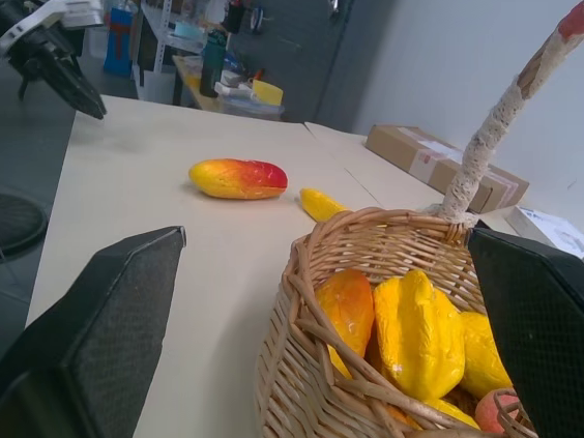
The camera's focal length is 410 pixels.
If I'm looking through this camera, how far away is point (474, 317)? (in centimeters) Roughly 28.3 centimeters from the viewpoint.
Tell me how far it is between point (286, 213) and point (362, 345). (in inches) My estimate is 9.7 inches.
